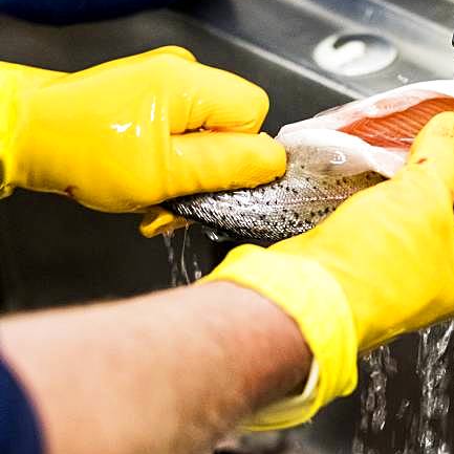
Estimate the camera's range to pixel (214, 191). About 1.084 metres
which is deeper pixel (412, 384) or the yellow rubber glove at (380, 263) Pixel (412, 384)
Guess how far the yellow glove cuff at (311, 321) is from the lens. About 0.912 metres
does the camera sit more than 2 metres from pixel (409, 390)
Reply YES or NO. NO
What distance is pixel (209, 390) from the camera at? About 0.847 metres
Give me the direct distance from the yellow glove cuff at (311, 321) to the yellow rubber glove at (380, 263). About 0.075 metres
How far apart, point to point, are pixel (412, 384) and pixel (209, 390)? About 0.492 metres
